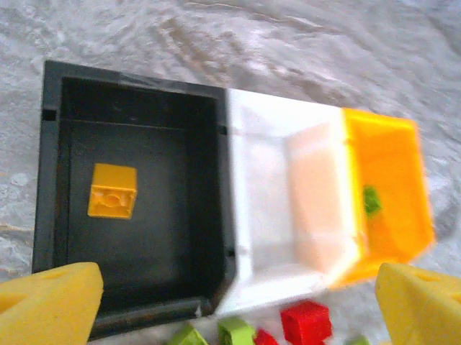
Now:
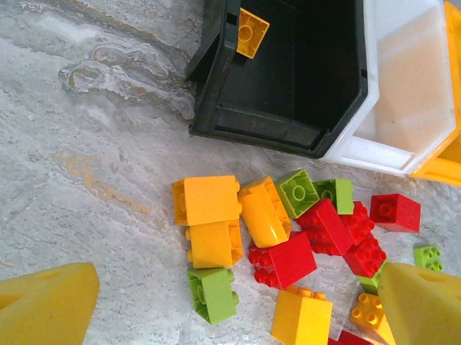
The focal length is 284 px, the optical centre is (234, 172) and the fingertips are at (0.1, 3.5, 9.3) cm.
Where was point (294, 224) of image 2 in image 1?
out of view
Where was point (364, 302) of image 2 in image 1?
out of view
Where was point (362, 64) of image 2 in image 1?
[228, 242]
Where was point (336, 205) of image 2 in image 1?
out of view
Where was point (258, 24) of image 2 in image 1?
[122, 192]
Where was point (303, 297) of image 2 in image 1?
out of view
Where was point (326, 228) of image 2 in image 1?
out of view
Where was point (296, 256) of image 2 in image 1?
out of view
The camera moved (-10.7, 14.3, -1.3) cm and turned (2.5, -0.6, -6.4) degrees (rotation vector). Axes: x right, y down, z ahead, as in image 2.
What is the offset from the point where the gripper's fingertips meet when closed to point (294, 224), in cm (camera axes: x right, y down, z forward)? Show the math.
Match in image 1: out of view, so can't triangulate
Estimated depth: about 26.0 cm
Right of the camera = (x - centre x) * depth / focal length = (294 - 234) * 26.0 / 284 = 5.5 cm
Down from the camera = (y - centre y) * depth / focal length = (224 - 172) * 26.0 / 284 = 4.8 cm
From the fingertips = (right, down, depth) - fingertips = (5.5, 4.8, 26.0) - (0.1, 3.5, 9.3) = (5.4, 1.3, 16.7) cm
Is that point where the fingertips would close? no
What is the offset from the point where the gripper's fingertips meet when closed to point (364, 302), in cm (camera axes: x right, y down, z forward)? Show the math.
Match in image 1: out of view, so can't triangulate
Estimated depth: about 27.2 cm
Right of the camera: about 12.6 cm
Down from the camera: about 12.6 cm
From the fingertips = (right, down, depth) - fingertips = (12.6, 12.6, 27.2) - (0.1, 3.5, 9.3) = (12.5, 9.1, 17.9) cm
Is that point where the fingertips would close? no
